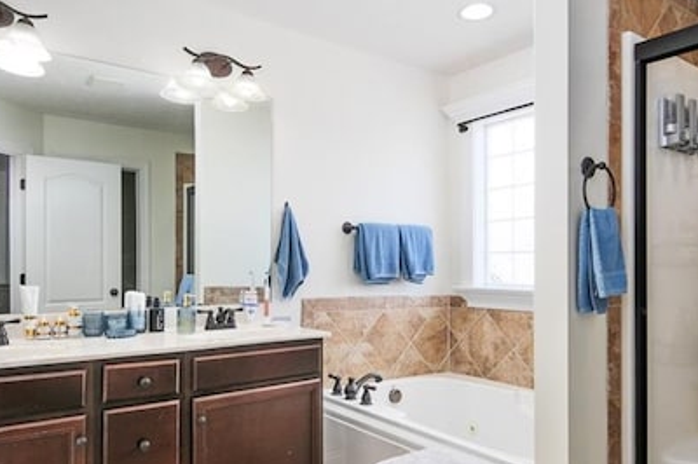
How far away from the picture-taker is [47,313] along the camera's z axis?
7.94ft

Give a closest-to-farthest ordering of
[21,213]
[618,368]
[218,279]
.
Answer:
[618,368] → [21,213] → [218,279]

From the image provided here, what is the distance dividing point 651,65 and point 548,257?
2.70 feet

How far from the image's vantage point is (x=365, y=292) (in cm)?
335

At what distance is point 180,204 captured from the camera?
2797 millimetres

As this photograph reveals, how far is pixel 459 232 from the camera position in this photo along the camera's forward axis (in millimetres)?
3714

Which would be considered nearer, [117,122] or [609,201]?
[609,201]

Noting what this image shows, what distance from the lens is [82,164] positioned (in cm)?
256

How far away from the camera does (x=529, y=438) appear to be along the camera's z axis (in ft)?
9.71

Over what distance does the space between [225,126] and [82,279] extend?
1048mm

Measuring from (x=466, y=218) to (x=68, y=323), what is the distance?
243 centimetres

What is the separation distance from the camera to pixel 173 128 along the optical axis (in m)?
2.81

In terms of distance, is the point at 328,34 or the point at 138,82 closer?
the point at 138,82

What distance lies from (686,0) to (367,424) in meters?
2.32

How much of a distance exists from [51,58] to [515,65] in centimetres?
250

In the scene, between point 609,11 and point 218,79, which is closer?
point 609,11

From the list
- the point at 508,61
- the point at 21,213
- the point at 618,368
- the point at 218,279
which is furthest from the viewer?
the point at 508,61

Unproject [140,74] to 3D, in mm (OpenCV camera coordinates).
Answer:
(-1000, -755, 2707)

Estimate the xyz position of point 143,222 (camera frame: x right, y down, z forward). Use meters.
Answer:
(-1.00, -0.04, 2.70)

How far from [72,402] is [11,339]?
0.65 m

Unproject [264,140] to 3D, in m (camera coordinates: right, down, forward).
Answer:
(-0.46, -0.50, 3.03)

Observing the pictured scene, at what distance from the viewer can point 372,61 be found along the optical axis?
11.4 feet

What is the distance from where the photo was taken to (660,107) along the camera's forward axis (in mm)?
1996
